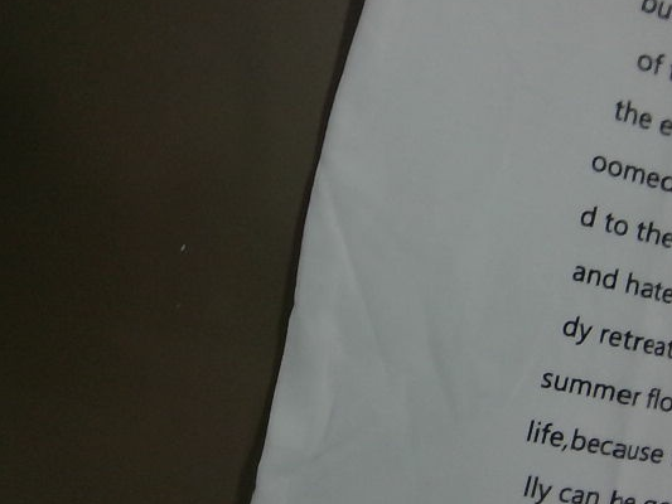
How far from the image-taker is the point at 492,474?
0.764 ft

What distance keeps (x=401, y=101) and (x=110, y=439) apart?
0.513ft

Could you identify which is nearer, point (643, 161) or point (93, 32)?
point (93, 32)

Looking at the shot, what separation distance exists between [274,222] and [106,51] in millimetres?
78

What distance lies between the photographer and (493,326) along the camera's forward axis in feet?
0.75

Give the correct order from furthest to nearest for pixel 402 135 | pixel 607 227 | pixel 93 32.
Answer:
pixel 607 227 → pixel 402 135 → pixel 93 32

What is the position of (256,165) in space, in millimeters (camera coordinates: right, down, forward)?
(-28, -30, 205)

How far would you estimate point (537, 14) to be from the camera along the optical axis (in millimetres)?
222

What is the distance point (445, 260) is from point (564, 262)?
5.0 cm

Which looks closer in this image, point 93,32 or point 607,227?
point 93,32

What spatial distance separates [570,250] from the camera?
231mm

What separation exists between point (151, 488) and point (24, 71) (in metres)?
0.15

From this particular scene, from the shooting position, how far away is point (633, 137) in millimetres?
233

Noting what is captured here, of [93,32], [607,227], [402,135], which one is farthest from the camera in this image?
[607,227]

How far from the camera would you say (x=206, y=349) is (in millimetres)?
206

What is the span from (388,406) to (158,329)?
0.293 feet

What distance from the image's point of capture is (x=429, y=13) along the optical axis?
212mm

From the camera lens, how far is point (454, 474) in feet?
0.75

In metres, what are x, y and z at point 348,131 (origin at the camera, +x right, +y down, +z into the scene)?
(0.005, -0.043, 0.209)

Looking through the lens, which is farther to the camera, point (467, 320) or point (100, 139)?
point (467, 320)

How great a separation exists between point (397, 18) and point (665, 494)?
22.7 cm

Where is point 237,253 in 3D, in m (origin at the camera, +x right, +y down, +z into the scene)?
(-0.034, 0.001, 0.206)

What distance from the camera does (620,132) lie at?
0.23 m
